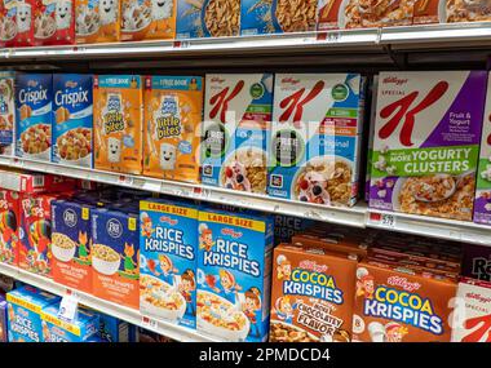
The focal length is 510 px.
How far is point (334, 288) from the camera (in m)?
1.167
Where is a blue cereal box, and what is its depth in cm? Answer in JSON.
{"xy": [234, 275], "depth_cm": 127.8}
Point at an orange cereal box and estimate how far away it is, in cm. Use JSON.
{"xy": [172, 127], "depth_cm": 133.3}
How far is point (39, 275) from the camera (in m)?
1.627
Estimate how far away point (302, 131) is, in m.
1.168
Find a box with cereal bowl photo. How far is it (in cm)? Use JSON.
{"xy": [427, 142], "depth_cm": 105.8}
